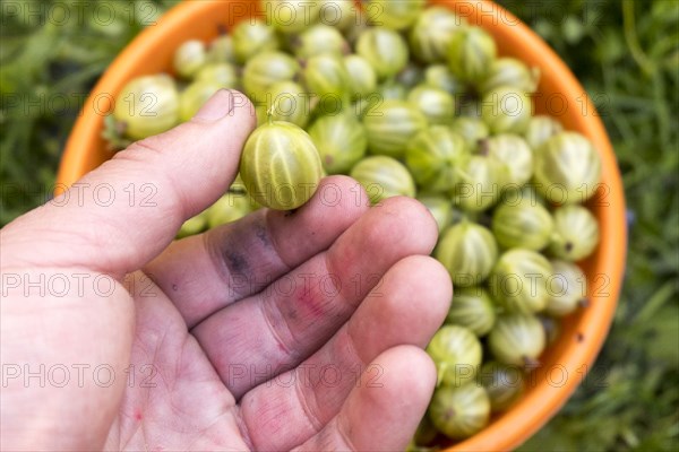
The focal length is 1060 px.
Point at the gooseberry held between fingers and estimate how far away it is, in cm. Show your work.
Position in the image: (281, 165)
Endpoints: (269, 121), (291, 209)
Span in pixels = √((291 - 269)² + (209 - 121)²) = 91 px
Real span ≈ 2.2 cm
Depth = focal length · real span / span in pixels = 1060 · 2.2 / 91 = 25.6 cm
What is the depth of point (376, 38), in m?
0.339
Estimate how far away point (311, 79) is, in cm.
31.8
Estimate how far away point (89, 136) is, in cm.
32.7
